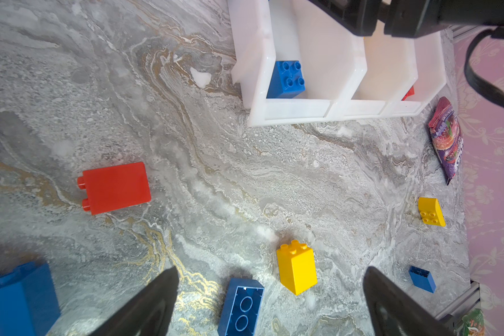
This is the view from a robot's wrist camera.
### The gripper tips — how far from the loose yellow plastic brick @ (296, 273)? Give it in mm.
133 mm.

